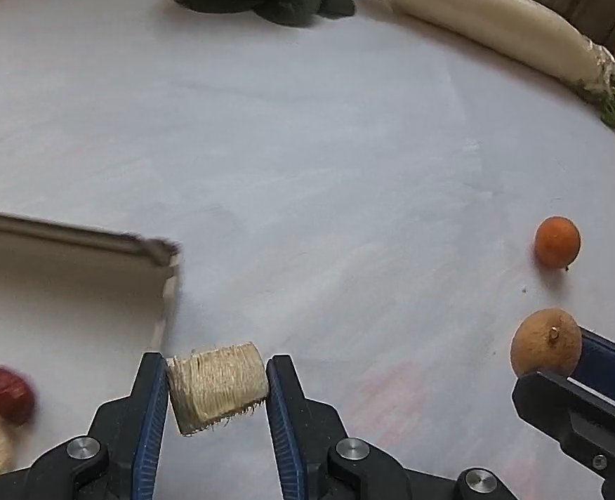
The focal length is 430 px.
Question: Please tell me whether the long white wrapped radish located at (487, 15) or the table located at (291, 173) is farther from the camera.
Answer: long white wrapped radish

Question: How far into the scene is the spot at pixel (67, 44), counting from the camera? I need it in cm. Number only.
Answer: 26.4

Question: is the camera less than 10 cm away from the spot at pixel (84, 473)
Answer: Yes

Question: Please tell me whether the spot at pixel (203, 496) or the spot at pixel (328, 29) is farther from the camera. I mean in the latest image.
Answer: spot at pixel (328, 29)

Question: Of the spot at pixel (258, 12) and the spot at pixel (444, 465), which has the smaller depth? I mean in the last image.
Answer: spot at pixel (444, 465)

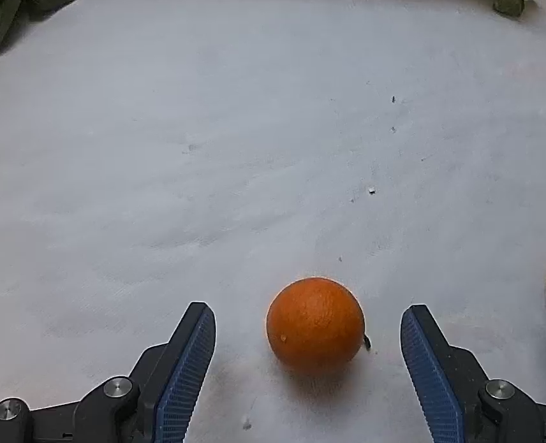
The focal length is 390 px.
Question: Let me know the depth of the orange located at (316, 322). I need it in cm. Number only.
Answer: 11.2

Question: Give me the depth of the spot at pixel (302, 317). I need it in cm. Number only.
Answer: 11.3

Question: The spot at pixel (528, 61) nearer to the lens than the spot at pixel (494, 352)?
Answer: No

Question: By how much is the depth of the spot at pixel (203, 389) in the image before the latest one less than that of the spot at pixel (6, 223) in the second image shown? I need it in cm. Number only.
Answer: 5.0

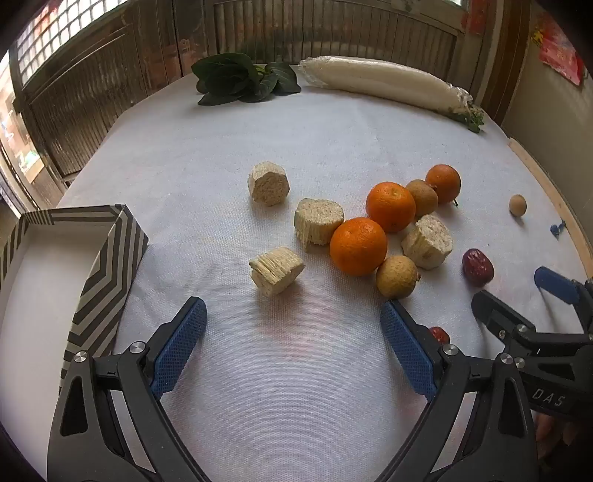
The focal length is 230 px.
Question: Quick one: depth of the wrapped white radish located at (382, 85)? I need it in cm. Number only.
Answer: 28.0

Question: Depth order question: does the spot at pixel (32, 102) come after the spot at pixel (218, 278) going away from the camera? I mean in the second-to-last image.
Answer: Yes

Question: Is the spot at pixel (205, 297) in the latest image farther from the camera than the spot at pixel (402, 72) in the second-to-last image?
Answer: No

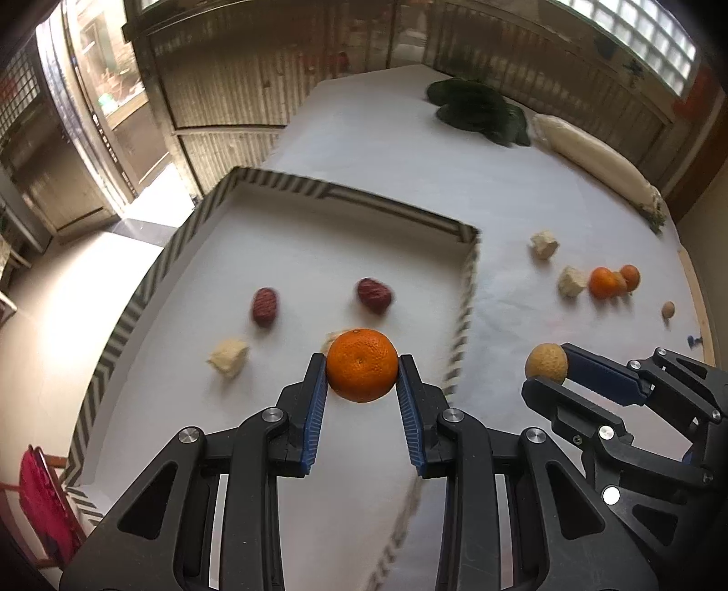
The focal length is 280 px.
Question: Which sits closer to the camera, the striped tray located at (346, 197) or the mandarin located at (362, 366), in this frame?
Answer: mandarin

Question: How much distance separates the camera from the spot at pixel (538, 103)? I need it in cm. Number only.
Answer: 41.5

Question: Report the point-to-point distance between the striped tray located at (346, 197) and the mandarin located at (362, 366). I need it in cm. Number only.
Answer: 15.4

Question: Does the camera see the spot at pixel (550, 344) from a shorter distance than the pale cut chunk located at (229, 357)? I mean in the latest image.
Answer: Yes

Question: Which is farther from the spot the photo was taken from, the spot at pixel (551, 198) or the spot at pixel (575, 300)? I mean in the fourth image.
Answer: spot at pixel (551, 198)

